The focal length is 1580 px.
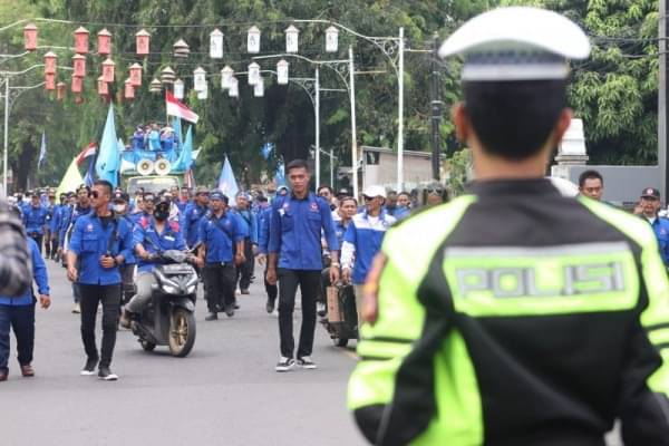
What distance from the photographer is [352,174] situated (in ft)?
167

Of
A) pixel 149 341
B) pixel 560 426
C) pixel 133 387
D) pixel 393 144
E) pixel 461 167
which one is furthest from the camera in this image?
pixel 393 144

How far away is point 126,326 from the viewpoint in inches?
651

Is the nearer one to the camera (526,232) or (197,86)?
(526,232)

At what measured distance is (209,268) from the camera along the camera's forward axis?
2116 cm

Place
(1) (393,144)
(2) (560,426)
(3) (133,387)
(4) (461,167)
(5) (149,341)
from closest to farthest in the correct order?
(2) (560,426) < (3) (133,387) < (5) (149,341) < (4) (461,167) < (1) (393,144)

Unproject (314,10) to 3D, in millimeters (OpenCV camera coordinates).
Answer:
(-609, -6629, 49344)

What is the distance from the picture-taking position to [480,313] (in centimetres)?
292

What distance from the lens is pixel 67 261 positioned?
13781 millimetres

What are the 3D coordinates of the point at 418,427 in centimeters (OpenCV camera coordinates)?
(16, 38, 297)

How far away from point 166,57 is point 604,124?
1699 cm

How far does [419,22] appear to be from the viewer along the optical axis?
51531 mm

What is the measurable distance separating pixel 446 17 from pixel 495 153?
51201 millimetres

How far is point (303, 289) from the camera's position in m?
14.5

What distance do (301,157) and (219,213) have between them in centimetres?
3048

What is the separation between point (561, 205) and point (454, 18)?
51419mm

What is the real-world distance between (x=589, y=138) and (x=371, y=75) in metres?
13.6

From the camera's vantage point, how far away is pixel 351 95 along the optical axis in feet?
156

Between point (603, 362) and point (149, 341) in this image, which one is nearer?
point (603, 362)

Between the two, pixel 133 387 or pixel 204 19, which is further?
pixel 204 19

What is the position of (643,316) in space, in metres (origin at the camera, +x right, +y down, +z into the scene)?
(0.60, 0.18, 3.06)

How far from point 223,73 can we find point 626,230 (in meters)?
43.1

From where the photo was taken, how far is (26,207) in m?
38.8
